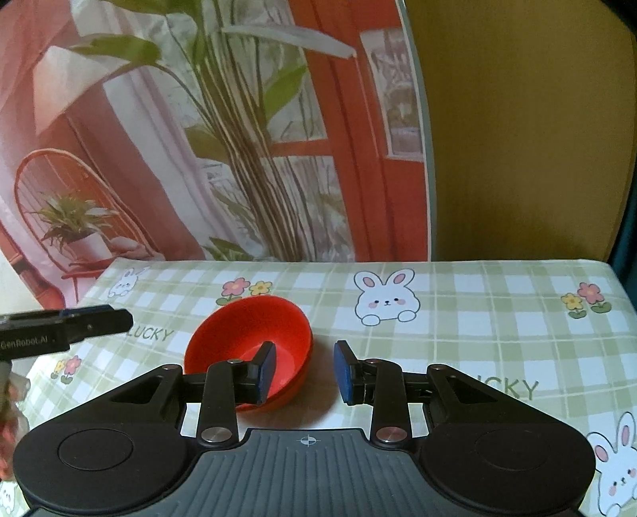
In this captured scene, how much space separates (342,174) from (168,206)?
298 millimetres

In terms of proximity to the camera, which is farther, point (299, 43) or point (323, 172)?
point (323, 172)

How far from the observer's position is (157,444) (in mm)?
48

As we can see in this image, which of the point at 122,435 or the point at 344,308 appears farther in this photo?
the point at 344,308

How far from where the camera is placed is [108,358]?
13.59 inches

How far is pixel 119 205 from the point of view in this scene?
0.466 metres

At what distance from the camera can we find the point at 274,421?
240 millimetres

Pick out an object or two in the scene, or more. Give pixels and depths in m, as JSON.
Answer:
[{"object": "tablecloth", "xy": [477, 303], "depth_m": 0.278}]

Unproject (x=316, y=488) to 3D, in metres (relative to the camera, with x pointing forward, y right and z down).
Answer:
(0.042, 0.002, 0.037)

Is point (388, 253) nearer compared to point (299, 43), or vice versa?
point (299, 43)

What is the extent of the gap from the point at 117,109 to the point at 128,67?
6.9 cm

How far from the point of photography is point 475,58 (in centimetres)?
22.1

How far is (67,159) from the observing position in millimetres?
380

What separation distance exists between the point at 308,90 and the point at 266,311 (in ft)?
0.772

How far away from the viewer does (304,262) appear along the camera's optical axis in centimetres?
42.3

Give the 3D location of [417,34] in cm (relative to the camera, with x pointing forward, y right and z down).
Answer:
(21.8, 11.8, -25.5)

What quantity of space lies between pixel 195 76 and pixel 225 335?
0.300 m

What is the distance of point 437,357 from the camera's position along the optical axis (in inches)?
9.69
